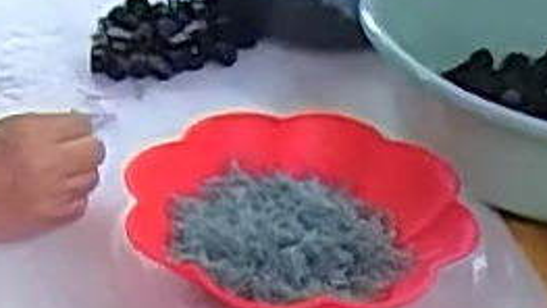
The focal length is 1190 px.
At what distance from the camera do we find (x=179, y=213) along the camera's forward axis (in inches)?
27.78

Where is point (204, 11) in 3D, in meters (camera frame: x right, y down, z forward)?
(-0.053, -0.111, 0.929)

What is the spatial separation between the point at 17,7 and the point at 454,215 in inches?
16.99

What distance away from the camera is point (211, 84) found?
2.898 ft

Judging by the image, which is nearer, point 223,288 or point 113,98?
point 223,288

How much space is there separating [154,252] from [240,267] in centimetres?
5.2

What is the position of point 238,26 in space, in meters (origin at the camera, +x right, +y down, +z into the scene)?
(-0.027, -0.099, 0.922)

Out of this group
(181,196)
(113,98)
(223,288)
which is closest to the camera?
(223,288)

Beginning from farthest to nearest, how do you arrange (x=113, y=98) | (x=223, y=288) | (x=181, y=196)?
1. (x=113, y=98)
2. (x=181, y=196)
3. (x=223, y=288)

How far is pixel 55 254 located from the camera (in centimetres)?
69.4

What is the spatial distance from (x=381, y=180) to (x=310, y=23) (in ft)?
0.690

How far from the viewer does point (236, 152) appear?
2.539 ft

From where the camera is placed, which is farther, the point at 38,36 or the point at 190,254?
the point at 38,36

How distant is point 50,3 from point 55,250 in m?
0.317

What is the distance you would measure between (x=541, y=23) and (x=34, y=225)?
1.450 ft

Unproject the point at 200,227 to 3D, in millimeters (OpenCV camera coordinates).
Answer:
(-42, 42, 689)

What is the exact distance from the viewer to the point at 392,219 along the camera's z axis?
726 millimetres

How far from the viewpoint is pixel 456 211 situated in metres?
0.713

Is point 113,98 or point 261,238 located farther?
point 113,98

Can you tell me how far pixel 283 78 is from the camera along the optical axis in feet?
2.949

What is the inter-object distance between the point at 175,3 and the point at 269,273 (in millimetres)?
355

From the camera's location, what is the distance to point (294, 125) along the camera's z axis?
77.9 cm

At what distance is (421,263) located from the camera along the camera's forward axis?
704mm
